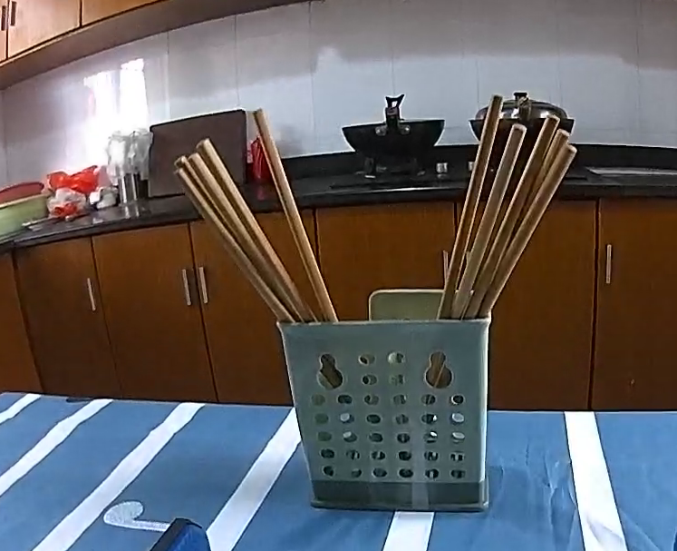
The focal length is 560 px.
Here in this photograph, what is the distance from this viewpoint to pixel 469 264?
1.004 ft

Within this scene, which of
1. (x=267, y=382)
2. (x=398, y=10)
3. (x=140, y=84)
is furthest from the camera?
(x=140, y=84)

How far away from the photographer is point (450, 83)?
6.209 ft

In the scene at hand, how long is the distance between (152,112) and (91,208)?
45.2 cm

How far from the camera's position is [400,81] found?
6.336ft

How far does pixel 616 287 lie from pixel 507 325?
32.3 cm

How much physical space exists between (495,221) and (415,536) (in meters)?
0.209

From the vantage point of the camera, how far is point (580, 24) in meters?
1.743

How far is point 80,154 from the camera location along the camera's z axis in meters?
2.275

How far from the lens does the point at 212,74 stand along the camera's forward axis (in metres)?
2.078

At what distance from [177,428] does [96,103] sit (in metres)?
2.124

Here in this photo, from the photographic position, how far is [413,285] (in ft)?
4.929

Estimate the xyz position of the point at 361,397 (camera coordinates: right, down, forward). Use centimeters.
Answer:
(1.4, 7.7, 35.2)

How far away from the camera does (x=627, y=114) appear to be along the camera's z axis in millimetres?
1767

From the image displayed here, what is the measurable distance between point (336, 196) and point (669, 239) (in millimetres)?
906

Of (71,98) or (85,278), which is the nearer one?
(85,278)

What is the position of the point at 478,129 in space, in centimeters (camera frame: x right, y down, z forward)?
(40.8, -45.0, 162.3)

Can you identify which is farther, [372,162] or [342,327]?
[372,162]

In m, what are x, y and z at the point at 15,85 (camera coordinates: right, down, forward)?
(-1.591, -0.954, 2.281)

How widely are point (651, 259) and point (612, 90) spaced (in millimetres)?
770

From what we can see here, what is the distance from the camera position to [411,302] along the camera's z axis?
39.0 cm

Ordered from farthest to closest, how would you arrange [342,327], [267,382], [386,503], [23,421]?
1. [267,382]
2. [23,421]
3. [386,503]
4. [342,327]
